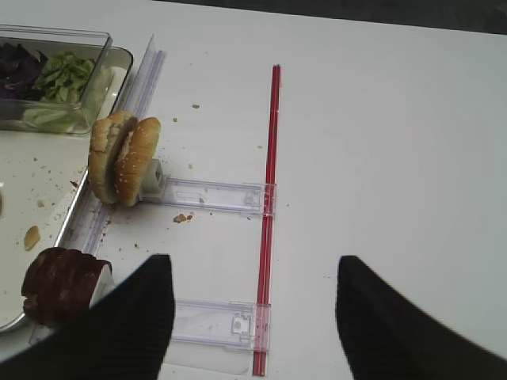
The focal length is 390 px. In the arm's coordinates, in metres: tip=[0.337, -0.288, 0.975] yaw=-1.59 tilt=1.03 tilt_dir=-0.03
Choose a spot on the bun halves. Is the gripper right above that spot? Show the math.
Bun halves: pixel (123, 158)
Where the gripper would land: below the image
Offset right in the image: about -0.109 m
Offset up in the image: about 0.173 m
Image right, in the arm's axes = (cos(yaw), sin(yaw)) = (cos(-1.59), sin(-1.59)) = (-0.019, -1.000)
Image up, in the arm's axes = (-sin(yaw), cos(yaw)) = (1.000, -0.019)
Move = offset right * image right + offset up * image up = -0.109 * (-0.019, -1.000) + 0.173 * (1.000, -0.019) = (0.175, 0.106) m
New position = tip + move = (0.337, -0.288) + (0.175, 0.106) = (0.512, -0.182) m
Distance to move = sqrt(0.175^2 + 0.106^2) = 0.205 m
Lined up (within 0.02 m)? 0.205 >= 0.02, so no
